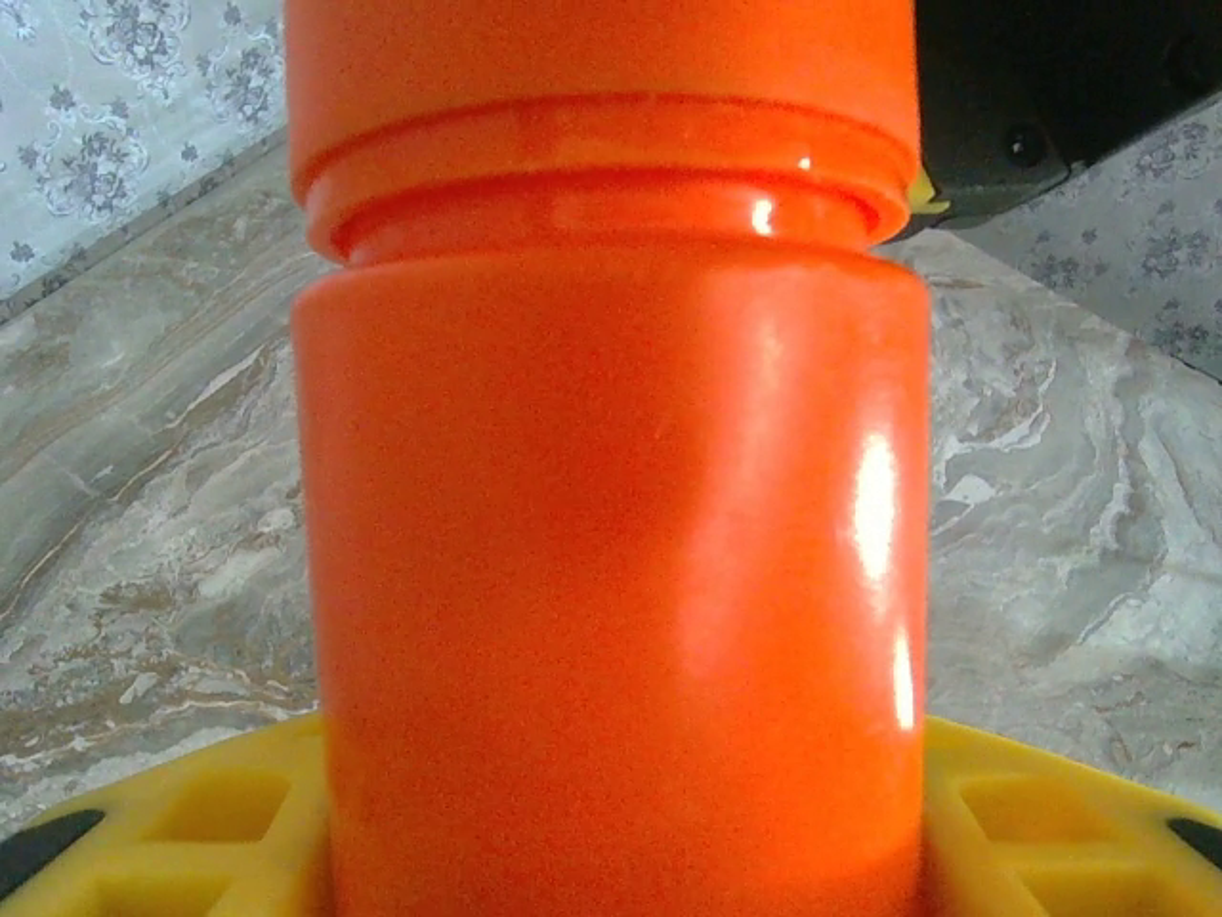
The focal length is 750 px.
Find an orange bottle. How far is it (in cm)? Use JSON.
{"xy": [613, 358], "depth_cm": 4.9}
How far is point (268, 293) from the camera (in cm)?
44.6
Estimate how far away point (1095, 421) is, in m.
0.522
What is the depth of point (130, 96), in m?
0.419
